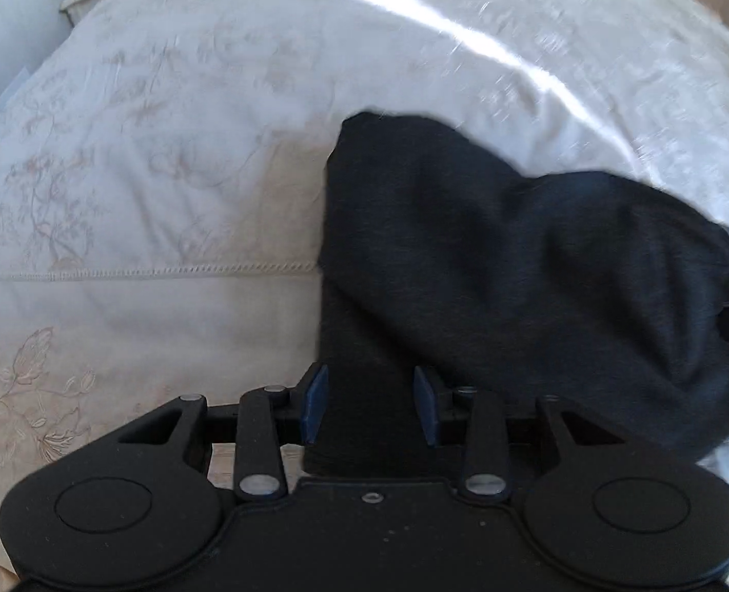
* **depth at pixel (164,107):** 27.6 cm.
* **real distance pixel (178,348) to pixel (164,107):** 22.2 cm.
* **viewer distance to pixel (446,104):** 26.8 cm.
* **viewer distance to pixel (680,157):** 25.4 cm.
* **pixel (74,162) depth estimate:** 26.3 cm.
* **pixel (526,117) observed depth:** 26.4 cm.
* **line length pixel (560,448) to pixel (446,104):** 27.2 cm.
* **pixel (178,348) distance to camera:** 20.6 cm.
